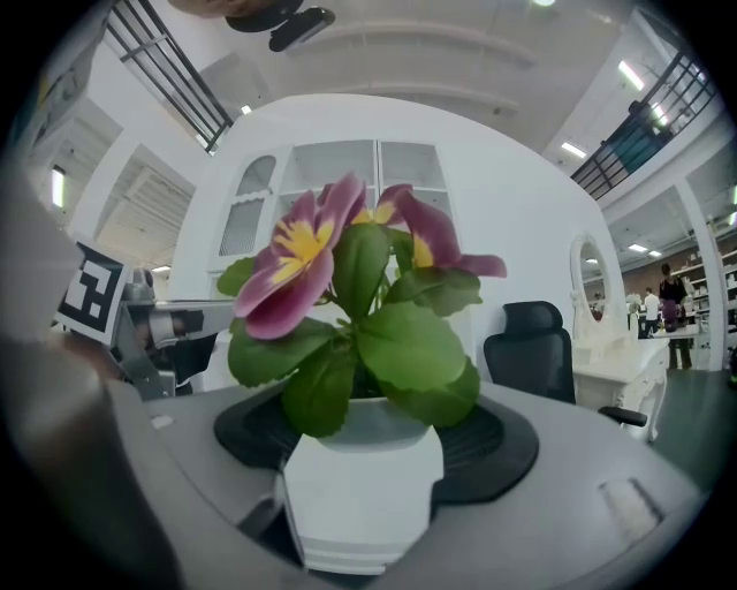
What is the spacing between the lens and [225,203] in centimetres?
59.1

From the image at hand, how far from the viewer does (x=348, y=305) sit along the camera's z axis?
0.227 ft

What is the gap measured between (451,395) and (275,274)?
77mm

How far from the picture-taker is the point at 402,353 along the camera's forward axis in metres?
0.06

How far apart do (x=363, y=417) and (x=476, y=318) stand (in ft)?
2.57

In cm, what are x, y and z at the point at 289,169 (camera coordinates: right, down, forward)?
(-37.1, -55.5, 65.3)

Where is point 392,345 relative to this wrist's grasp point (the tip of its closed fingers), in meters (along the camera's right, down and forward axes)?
(0.014, -0.035, -0.049)

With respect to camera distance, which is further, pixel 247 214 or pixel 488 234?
pixel 488 234

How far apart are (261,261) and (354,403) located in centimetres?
7.2

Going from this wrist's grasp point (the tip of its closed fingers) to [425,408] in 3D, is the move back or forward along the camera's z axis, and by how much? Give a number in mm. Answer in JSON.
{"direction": "back", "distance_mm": 54}

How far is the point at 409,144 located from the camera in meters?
0.65

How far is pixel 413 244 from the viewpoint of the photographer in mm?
75

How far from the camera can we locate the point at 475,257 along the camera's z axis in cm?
7.2

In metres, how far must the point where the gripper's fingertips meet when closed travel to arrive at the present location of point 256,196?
0.81

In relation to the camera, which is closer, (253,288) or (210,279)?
(253,288)

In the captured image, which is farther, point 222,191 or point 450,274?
point 222,191

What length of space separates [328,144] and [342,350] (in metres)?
0.95

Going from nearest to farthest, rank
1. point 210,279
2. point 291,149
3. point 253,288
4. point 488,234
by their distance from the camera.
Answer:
1. point 253,288
2. point 210,279
3. point 291,149
4. point 488,234

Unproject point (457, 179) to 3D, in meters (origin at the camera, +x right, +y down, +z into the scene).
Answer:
(0.501, -0.654, 0.845)

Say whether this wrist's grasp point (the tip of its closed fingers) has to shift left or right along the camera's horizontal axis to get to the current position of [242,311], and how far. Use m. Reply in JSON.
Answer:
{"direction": "left", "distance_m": 0.040}

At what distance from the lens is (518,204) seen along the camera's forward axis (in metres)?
0.81

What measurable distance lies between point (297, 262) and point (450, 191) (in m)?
0.74

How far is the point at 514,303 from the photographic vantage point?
2.229ft

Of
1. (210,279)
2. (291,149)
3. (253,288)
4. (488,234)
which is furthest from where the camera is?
(488,234)

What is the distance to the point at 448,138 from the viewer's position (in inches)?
36.62

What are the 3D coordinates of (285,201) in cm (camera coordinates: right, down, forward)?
(-35.9, -37.9, 63.3)

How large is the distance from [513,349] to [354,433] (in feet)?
2.77
